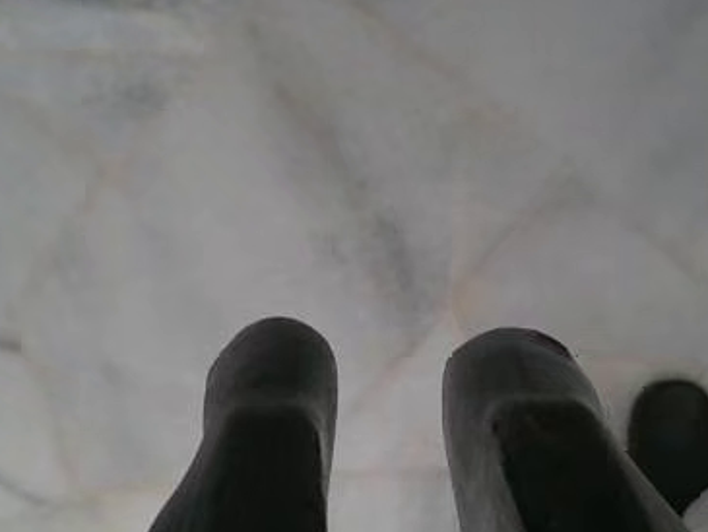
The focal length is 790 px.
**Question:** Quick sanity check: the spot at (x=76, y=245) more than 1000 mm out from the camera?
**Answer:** no

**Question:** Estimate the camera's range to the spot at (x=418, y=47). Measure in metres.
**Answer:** 0.641 m

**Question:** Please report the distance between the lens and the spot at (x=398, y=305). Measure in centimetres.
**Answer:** 63.3 cm

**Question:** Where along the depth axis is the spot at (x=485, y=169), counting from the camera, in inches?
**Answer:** 24.7 in

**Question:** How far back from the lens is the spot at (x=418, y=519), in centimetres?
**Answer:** 62.3 cm

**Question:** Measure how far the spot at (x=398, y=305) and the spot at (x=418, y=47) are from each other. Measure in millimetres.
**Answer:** 206 mm

